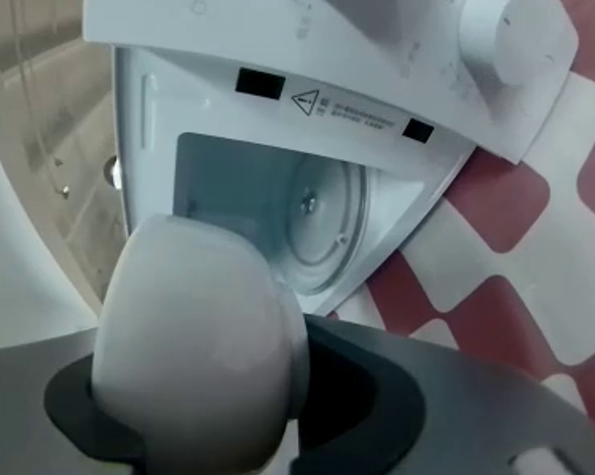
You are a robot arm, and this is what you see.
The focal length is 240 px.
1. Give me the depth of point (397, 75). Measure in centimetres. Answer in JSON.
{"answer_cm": 8.3}
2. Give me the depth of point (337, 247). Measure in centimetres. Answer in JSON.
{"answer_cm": 28.8}
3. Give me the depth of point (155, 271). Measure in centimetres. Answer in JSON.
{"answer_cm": 6.7}
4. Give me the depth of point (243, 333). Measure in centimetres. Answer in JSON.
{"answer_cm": 7.3}
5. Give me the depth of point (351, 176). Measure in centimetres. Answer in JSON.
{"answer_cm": 26.6}
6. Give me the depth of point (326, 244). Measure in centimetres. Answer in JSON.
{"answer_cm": 31.0}
